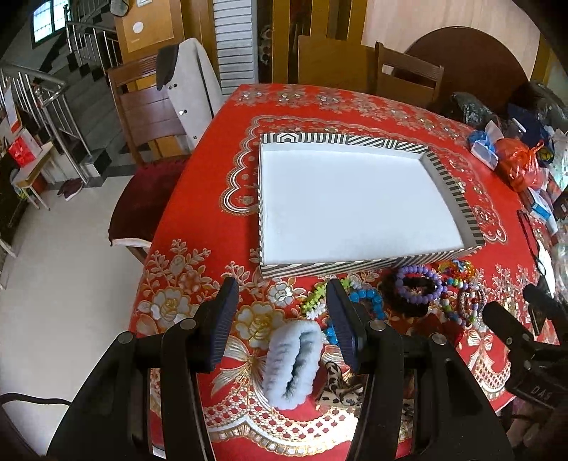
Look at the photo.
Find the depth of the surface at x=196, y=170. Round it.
About 33 cm.
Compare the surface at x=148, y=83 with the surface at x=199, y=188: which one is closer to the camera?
The surface at x=199, y=188 is nearer the lens.
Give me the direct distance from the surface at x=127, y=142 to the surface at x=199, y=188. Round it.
~78 cm
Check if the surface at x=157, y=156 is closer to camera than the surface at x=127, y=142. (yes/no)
no
